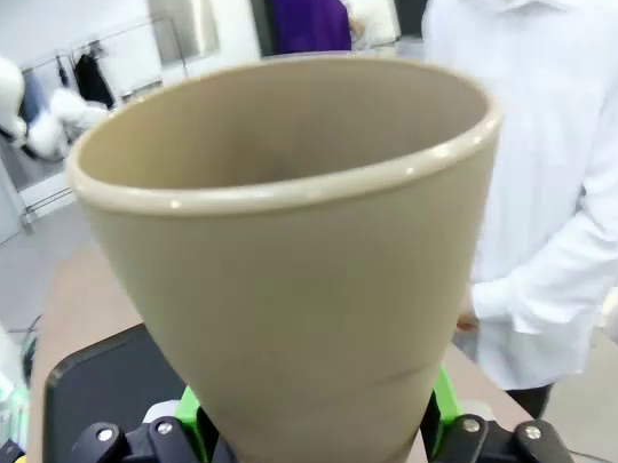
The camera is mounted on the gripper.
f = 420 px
In this image, the depth of point [17, 8] is roughly 271.9 cm.
Checking point [32, 294] against point [573, 154], the farther from the camera turns out to be point [32, 294].
The distance of point [452, 12] from point [32, 294] is about 297.1 cm.
The distance between the lens and point [100, 412] is 48.0 cm.
Relative to the camera, point [452, 12] is deeper than point [375, 407] by 46.4 cm.
Relative to the camera, point [259, 399] sits at a depth of 7.3 cm.
As the crow flies, point [259, 399] to point [375, 407] is 2.4 cm.
